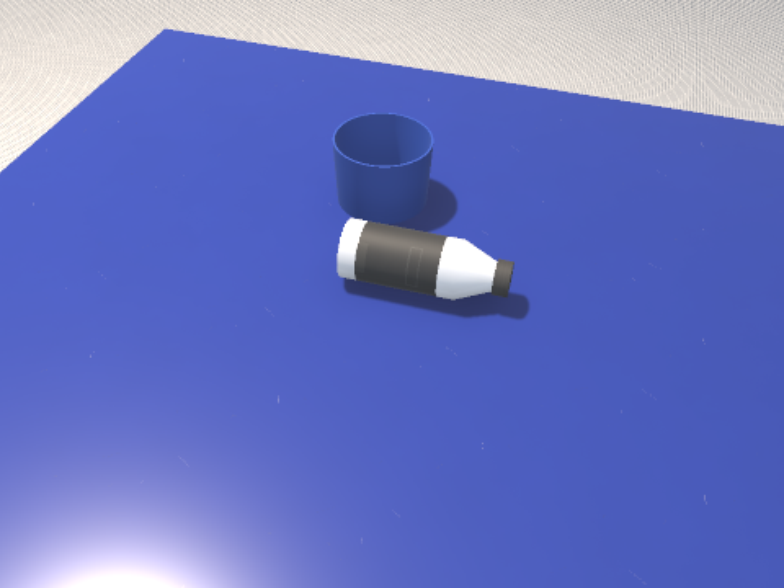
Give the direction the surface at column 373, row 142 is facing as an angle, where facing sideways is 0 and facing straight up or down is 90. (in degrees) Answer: around 3°
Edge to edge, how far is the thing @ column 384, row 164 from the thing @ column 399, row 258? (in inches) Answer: around 1.7 inches
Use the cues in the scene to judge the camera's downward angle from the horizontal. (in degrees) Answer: around 43°
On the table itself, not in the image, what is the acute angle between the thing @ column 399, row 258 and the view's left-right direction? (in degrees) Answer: around 16°
